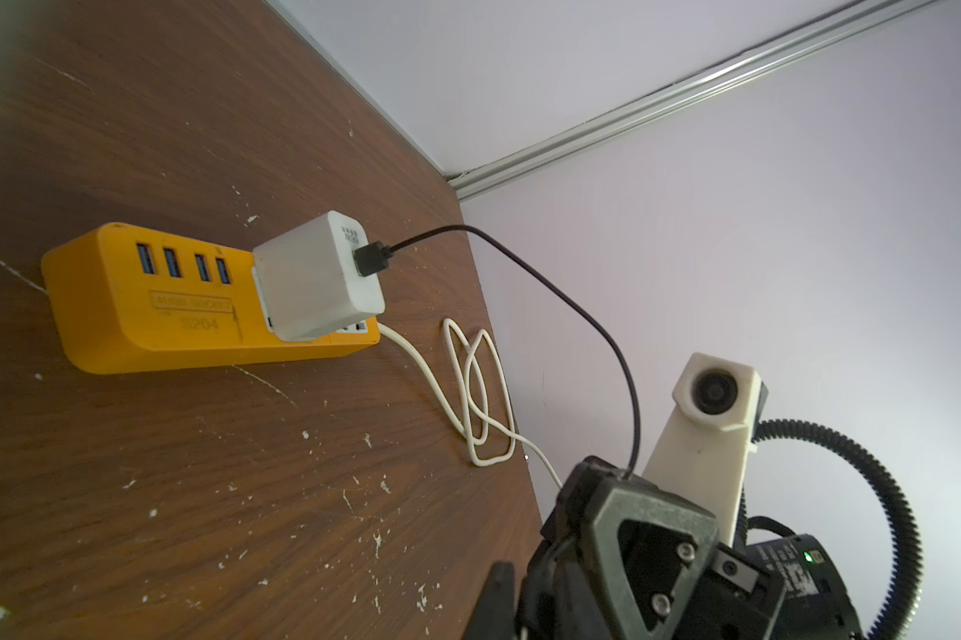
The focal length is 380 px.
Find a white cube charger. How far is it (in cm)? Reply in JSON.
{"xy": [318, 281], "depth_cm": 19.2}
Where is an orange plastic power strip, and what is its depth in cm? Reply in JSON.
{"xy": [156, 310], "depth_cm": 14.9}
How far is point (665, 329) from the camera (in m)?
0.616
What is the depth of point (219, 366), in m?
0.197
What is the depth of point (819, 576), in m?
0.204
